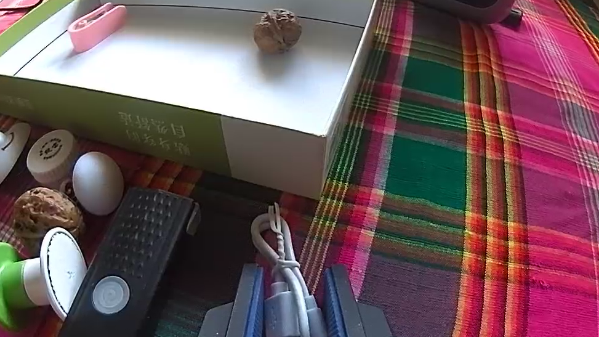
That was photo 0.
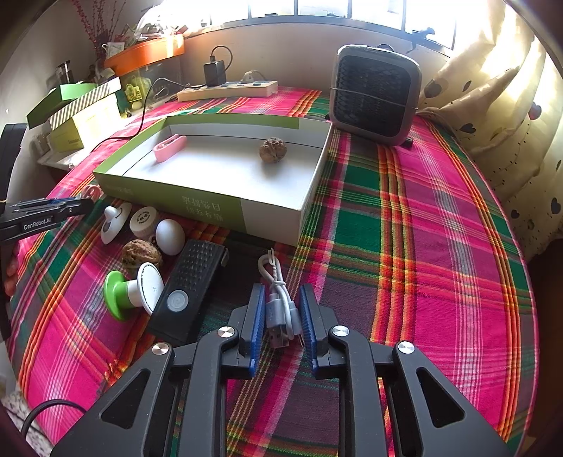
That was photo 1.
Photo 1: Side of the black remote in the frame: left.
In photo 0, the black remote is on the left.
